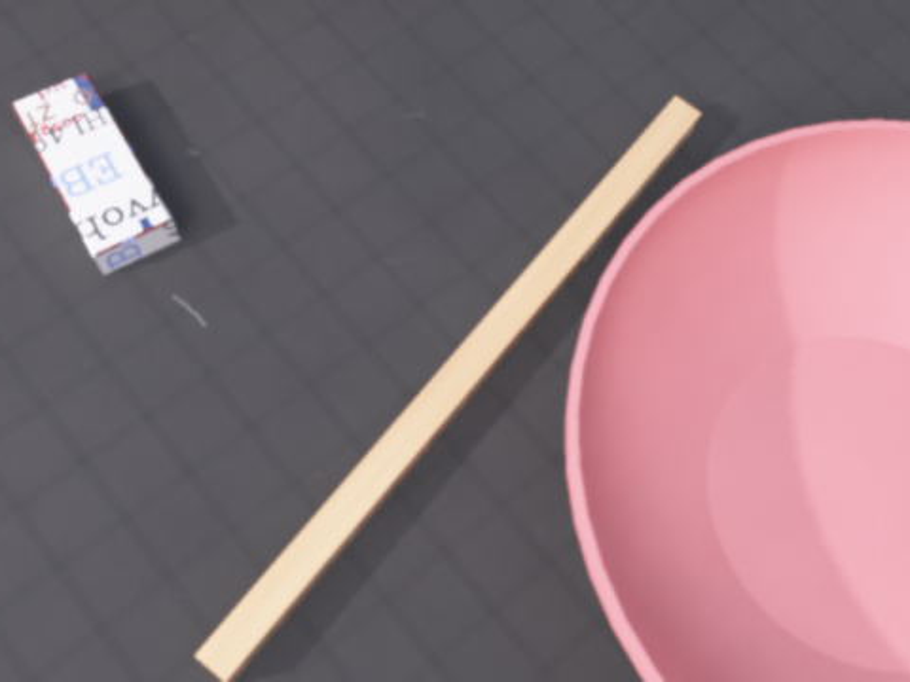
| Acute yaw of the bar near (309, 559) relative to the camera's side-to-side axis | 52 degrees |
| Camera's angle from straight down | 22 degrees |
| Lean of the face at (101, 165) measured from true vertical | 90 degrees |
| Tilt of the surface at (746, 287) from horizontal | 30 degrees |
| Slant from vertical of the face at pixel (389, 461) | 89 degrees |
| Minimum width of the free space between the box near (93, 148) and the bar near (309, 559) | 8.2cm |
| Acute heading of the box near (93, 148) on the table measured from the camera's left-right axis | 58 degrees |
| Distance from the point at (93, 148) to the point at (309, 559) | 12.8cm |
